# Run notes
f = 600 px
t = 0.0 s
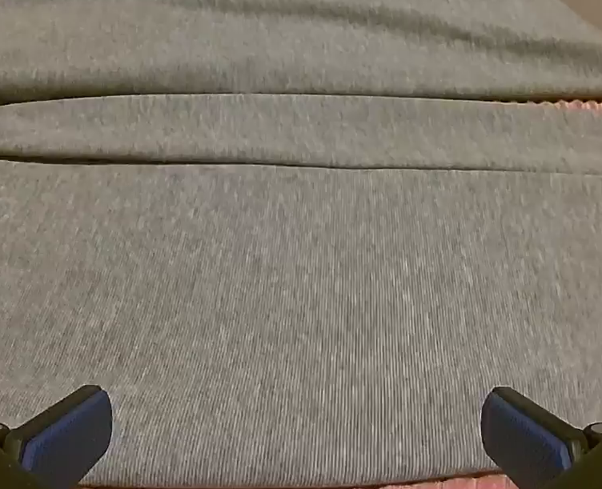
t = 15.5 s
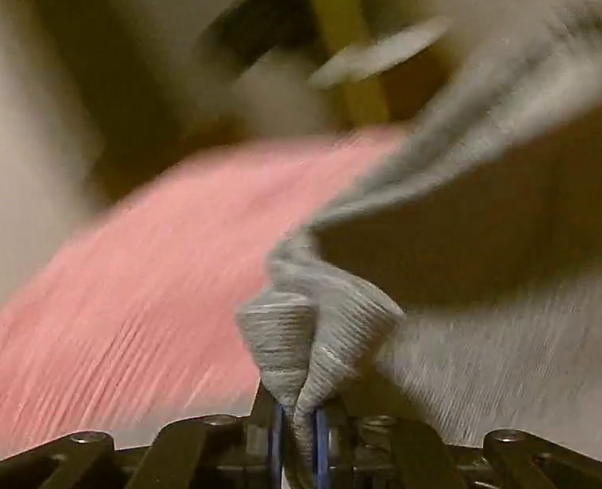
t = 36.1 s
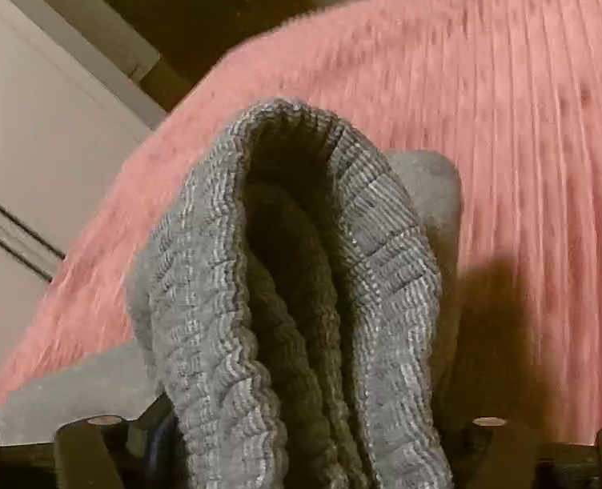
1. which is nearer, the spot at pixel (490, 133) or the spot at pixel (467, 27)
spot at pixel (490, 133)
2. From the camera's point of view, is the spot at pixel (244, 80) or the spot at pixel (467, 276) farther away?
spot at pixel (244, 80)
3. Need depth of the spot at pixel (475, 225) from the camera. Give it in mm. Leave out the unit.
264
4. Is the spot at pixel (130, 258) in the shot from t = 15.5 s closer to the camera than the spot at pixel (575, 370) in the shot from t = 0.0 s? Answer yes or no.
No.
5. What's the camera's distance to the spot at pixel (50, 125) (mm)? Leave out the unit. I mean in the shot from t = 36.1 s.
1312
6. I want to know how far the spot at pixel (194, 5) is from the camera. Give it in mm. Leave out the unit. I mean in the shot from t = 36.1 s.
2604
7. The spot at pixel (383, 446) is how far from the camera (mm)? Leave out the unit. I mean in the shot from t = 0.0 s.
198
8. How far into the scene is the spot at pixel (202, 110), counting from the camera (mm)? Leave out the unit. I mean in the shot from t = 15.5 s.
2718
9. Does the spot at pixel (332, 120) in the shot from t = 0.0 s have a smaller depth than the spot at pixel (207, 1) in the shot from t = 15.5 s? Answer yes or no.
Yes.
